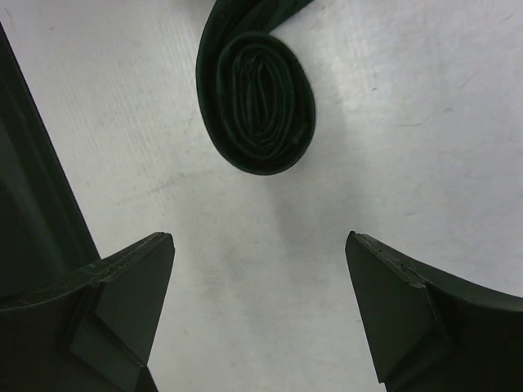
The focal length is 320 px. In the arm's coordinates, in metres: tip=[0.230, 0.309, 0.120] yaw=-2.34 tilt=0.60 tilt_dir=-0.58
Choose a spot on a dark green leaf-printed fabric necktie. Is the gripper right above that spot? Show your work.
Dark green leaf-printed fabric necktie: at (255, 93)
Spot straight below the gripper: (274, 179)
Error right in the image ≈ -0.010 m
Error up in the image ≈ 0.065 m
Image right, in the arm's axes = (cos(yaw), sin(yaw)) = (cos(-2.34), sin(-2.34)) = (-0.696, -0.718)
Image up, in the arm's axes = (-sin(yaw), cos(yaw)) = (0.718, -0.696)
Move = error right * image right + error up * image up = -0.010 * (-0.696, -0.718) + 0.065 * (0.718, -0.696) = (0.054, -0.038) m
Target = tip + move = (0.230, 0.309) + (0.054, -0.038) = (0.284, 0.271) m
Length of the move = sqrt(0.054^2 + (-0.038)^2) = 0.066 m
Lined up (within 0.02 m)? 0.066 >= 0.02, so no
